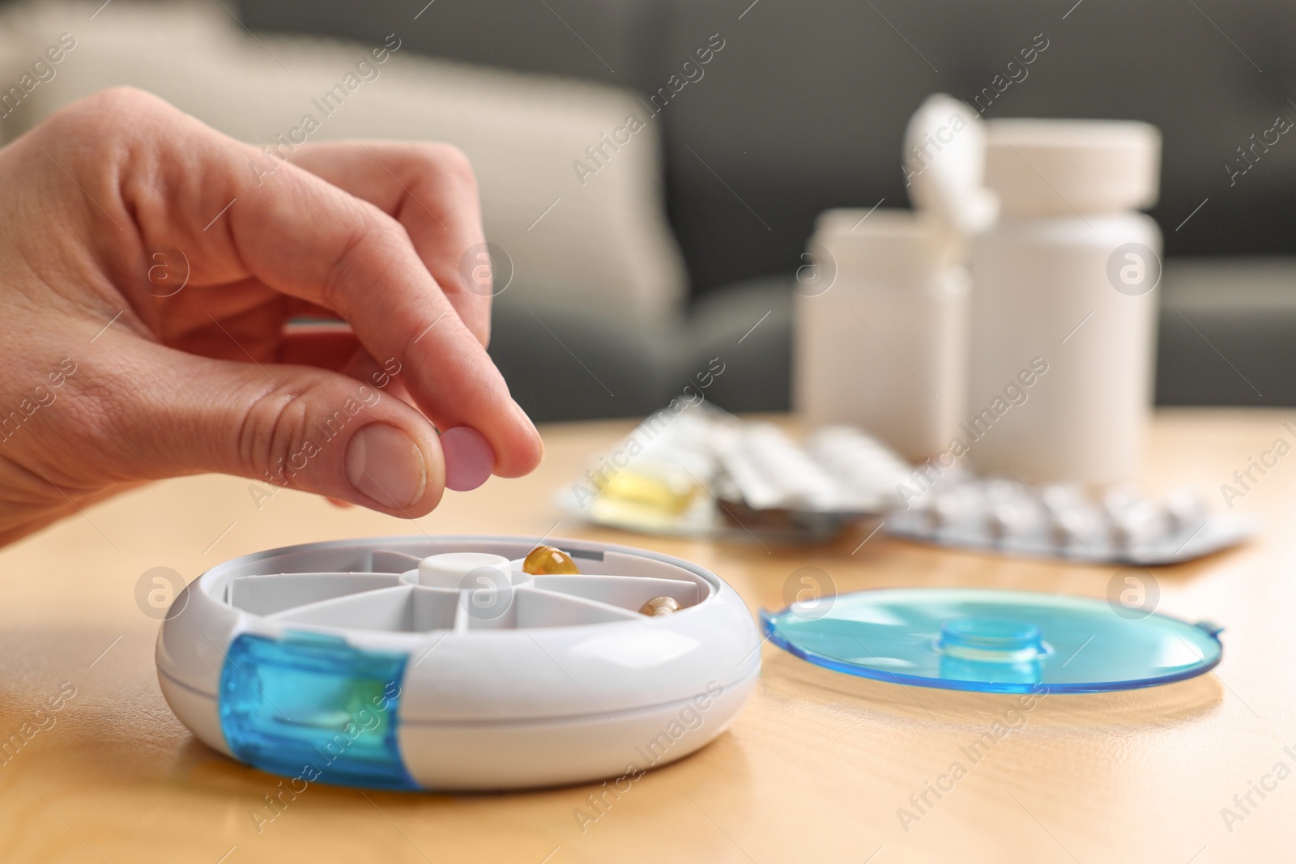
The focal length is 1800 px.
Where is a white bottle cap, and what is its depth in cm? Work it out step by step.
Location: (1072, 166)
Edge pixels: (985, 164), (1160, 166)
Span in pixels = √((1160 - 985)² + (166 - 164)²) = 175 px
True span ≈ 4.8 cm
Distance from the camera = focal length · true span / span in pixels = 1800 · 4.8 / 175 = 49.4 cm
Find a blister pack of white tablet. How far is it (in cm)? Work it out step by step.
Location: (1068, 521)
Edge pixels: (892, 513), (1252, 531)
Span in pixels = √((1252 - 892)² + (531 - 513)²) = 360 px
True span ≈ 8.3 cm
Distance from the camera = focal length · true span / span in pixels = 1800 · 8.3 / 360 = 41.5 cm
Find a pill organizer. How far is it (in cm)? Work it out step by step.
Location: (458, 661)
Edge pixels: (157, 661), (758, 661)
Span in pixels = 758 - 157 = 601 px
True span ≈ 9.0 cm
Distance from the camera = focal length · true span / span in pixels = 1800 · 9.0 / 601 = 27.0 cm
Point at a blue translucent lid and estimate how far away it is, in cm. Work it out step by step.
Location: (995, 639)
Edge pixels: (765, 627), (1220, 650)
Span in pixels = √((1220 - 765)² + (650 - 627)²) = 456 px
True span ≈ 8.1 cm
Distance from the camera = focal length · true span / span in pixels = 1800 · 8.1 / 456 = 32.0 cm
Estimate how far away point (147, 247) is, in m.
0.342
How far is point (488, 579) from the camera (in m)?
0.286
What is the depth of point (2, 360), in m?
0.319
